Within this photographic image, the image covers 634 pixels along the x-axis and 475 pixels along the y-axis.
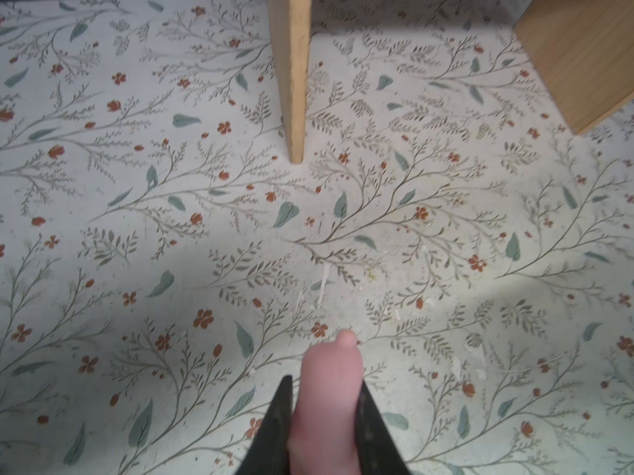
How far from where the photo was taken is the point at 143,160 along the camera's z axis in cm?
28.9

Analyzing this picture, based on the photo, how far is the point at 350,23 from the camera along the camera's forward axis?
0.39 metres

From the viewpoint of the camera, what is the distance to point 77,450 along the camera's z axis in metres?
0.20

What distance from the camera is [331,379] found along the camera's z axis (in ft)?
0.26

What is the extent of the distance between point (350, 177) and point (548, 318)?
0.803 feet

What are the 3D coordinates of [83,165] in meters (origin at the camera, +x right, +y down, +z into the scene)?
(-0.243, -0.070, 0.281)

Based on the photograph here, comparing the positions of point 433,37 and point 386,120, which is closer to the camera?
point 386,120

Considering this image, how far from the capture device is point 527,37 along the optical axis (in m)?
0.40

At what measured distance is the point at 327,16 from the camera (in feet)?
1.29

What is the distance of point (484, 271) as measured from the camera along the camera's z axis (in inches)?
10.99

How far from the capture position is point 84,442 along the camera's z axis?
0.20 meters

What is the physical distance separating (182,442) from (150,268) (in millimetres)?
139

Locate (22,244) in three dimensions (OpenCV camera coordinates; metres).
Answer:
(-0.271, 0.006, 0.249)

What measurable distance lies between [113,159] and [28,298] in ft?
0.46

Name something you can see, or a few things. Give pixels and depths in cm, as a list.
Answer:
- floral mat (187,246): 26.2 cm

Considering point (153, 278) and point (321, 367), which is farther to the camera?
point (153, 278)

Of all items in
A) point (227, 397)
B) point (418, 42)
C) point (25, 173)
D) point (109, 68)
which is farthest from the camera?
point (418, 42)

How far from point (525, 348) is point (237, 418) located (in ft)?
0.89
